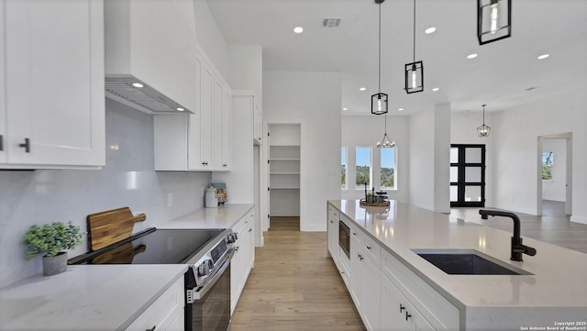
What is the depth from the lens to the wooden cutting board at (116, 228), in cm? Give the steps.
Edge pixels: (86, 230), (146, 218)
Actual size across the view ≈ 37.6 cm
Size in the image = √((146 - 86)² + (230 - 218)²) = 61 px
Focal length ≈ 240 px
Distance from the camera = focal length · actual size / size in the image = 240 · 37.6 / 61 = 147.9 cm
